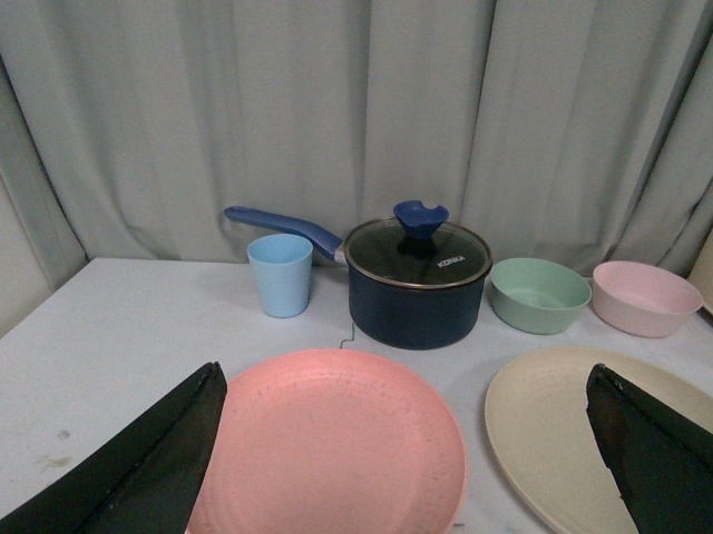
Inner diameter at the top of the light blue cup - 6.9 cm
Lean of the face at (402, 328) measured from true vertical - 4 deg
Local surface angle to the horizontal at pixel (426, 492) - 28 deg
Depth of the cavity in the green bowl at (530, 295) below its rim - 4.2 cm
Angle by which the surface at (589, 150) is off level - 86 deg
